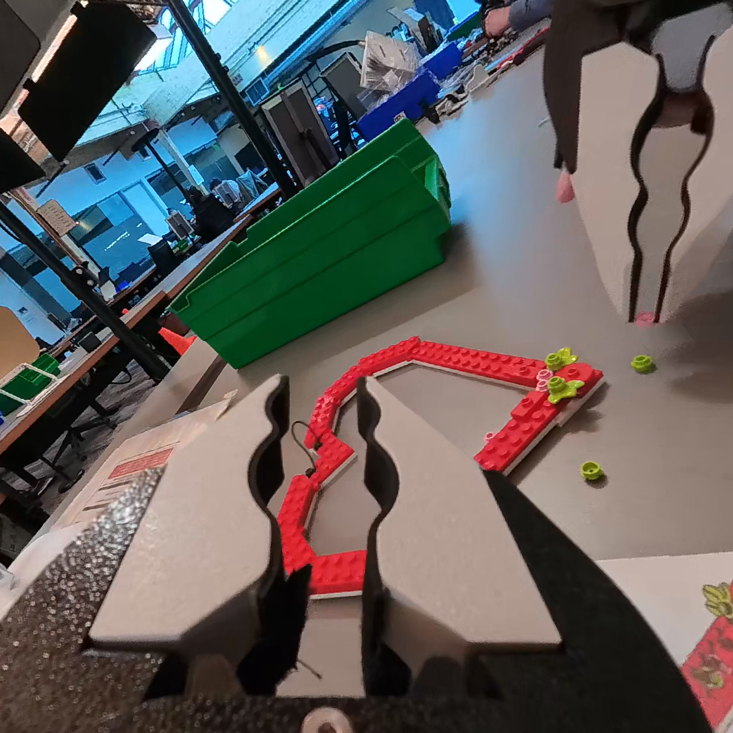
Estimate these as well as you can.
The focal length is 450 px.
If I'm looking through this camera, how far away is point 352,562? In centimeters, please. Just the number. 18.8
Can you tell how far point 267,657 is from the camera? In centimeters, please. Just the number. 17.1
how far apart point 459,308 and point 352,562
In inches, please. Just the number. 8.7
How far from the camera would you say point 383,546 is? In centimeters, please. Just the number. 7.4
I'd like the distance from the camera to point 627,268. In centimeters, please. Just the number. 19.5
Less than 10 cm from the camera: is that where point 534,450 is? no
